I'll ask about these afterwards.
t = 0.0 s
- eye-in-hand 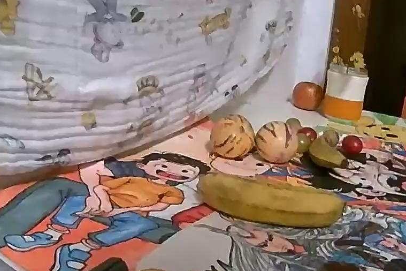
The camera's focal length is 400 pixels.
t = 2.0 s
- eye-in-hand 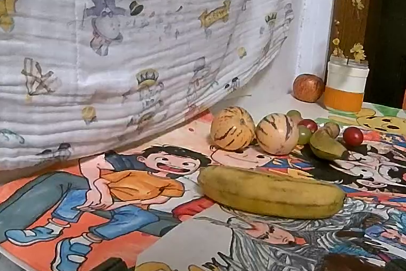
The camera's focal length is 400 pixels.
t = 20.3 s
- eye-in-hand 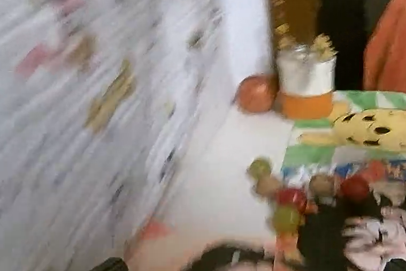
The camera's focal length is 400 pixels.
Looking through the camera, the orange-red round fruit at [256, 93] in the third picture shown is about 61 centimetres away.
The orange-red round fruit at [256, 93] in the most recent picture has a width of 6 centimetres.
